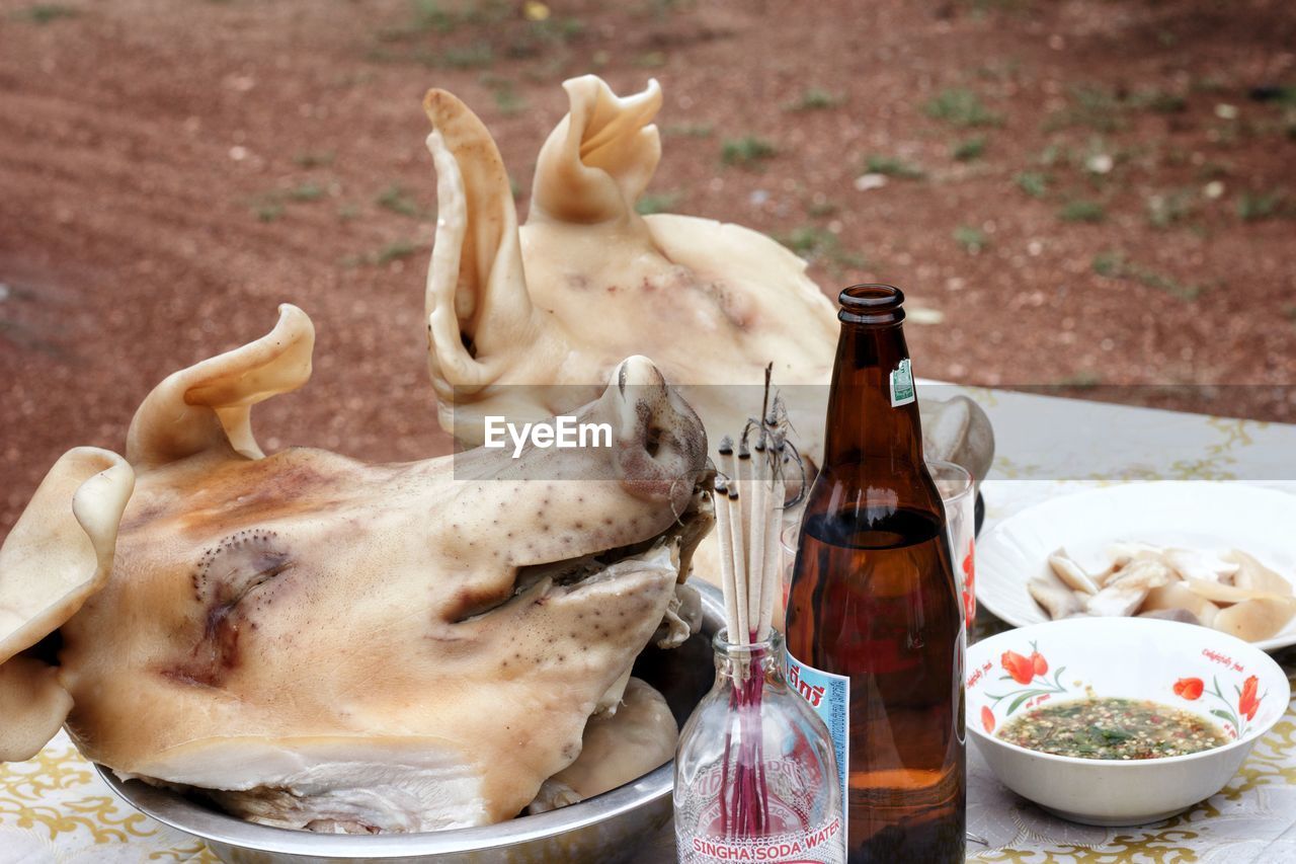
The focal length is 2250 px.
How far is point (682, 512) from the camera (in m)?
1.036
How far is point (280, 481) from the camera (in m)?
1.115
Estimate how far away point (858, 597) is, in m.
1.011
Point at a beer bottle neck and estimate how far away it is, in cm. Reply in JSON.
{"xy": [873, 392], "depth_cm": 99.8}
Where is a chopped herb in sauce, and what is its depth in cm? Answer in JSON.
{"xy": [1114, 730], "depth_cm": 112.1}
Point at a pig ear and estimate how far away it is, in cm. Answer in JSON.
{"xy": [472, 255], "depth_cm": 122.5}
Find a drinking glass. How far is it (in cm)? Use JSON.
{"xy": [959, 527], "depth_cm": 116.4}
